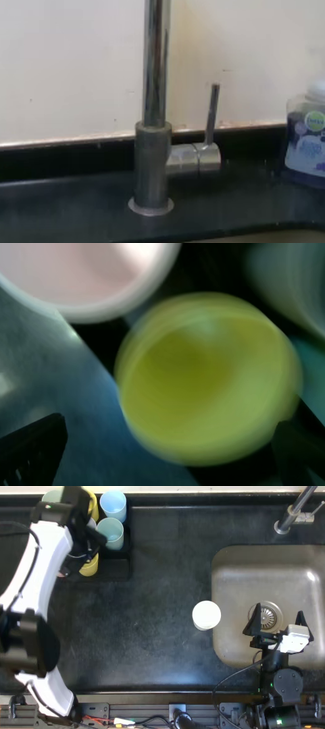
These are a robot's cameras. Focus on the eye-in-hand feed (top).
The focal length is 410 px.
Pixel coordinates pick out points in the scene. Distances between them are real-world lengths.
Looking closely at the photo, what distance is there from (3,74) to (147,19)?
0.19 m

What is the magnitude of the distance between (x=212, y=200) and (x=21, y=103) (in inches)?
9.53

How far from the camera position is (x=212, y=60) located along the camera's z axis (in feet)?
1.71

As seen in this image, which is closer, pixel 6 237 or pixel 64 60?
pixel 6 237

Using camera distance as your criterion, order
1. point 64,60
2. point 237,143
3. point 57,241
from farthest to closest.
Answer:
1. point 237,143
2. point 64,60
3. point 57,241

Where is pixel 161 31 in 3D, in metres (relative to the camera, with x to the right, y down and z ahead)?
(-0.003, -0.077, 0.367)

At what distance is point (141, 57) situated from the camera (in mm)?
488

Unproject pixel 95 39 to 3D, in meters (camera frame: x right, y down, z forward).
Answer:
(-0.076, -0.092, 0.465)

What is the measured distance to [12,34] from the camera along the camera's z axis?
437 millimetres

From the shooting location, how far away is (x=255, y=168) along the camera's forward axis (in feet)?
1.73

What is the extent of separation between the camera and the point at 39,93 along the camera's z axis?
46.6 centimetres

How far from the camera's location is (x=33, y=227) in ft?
1.27

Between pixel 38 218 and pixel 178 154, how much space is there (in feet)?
0.52

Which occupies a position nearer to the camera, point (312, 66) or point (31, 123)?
point (31, 123)

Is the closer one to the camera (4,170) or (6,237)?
(6,237)

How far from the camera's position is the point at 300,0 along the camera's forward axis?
528 millimetres

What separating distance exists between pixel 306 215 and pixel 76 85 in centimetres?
28.4

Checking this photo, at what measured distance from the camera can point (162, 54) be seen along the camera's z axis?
373mm

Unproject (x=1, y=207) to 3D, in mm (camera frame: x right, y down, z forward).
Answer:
(-173, 92, 418)

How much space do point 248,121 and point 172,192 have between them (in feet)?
0.54

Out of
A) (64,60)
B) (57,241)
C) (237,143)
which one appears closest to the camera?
(57,241)

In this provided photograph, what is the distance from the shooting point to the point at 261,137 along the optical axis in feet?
1.82

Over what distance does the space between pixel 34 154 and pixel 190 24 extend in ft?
0.78
